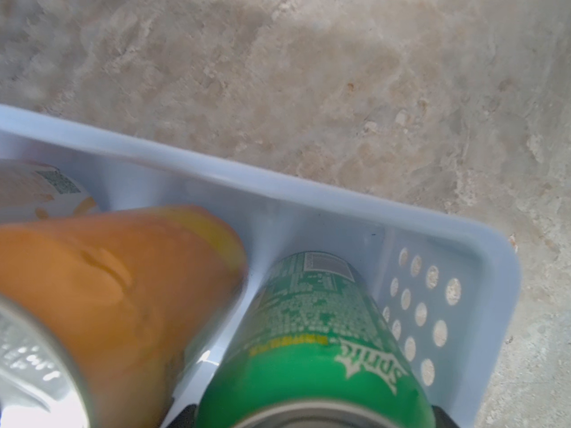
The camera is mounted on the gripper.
Check the distance from my fingertips to the basket near (426, 281). Answer: 2.6 inches
Check the distance from my fingertips to the orange can near (124, 280). Answer: 2.6 inches
Check the distance from my fingertips to the green can near (315, 421). Answer: 1.4 inches
